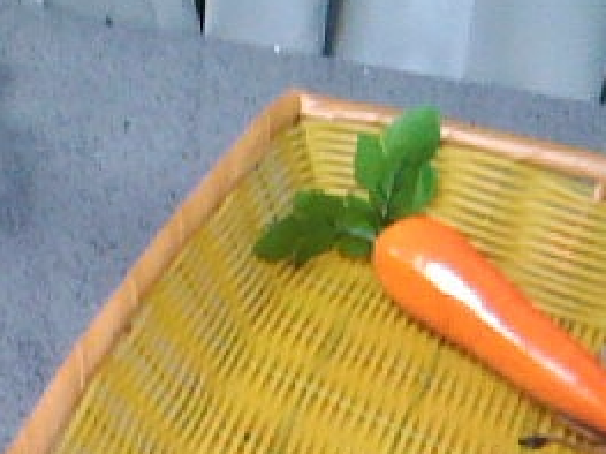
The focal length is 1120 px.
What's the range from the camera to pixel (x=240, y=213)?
approximately 51.2 cm
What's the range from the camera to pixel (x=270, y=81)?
approximately 69.3 cm
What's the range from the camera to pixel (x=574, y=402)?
approximately 46.3 cm
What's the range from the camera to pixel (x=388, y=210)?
approximately 54.0 cm
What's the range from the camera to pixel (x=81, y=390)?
approximately 40.7 cm
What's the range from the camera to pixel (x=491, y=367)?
approximately 49.2 cm
